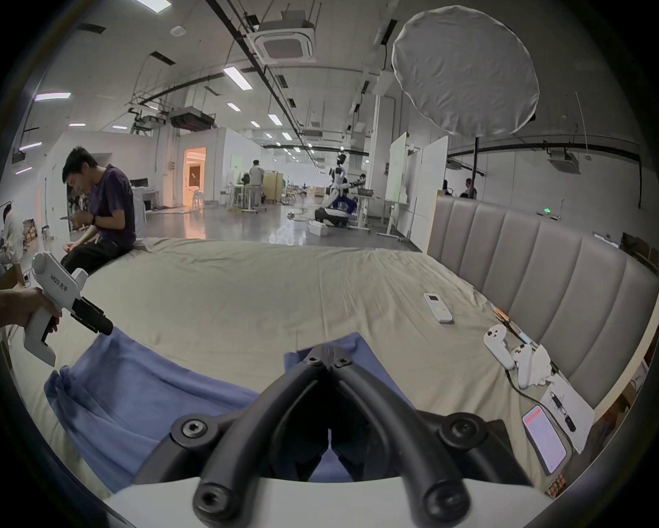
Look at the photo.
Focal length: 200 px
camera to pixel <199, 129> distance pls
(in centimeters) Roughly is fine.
The depth is 490 cm.
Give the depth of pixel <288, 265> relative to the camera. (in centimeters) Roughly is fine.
Estimated at 73 cm.
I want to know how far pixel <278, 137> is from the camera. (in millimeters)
I'd say 6201 mm.
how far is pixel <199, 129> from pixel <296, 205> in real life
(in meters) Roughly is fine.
I get 4.77 m.
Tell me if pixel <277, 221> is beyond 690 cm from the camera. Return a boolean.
false
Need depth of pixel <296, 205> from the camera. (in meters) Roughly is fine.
Approximately 6.19 m.
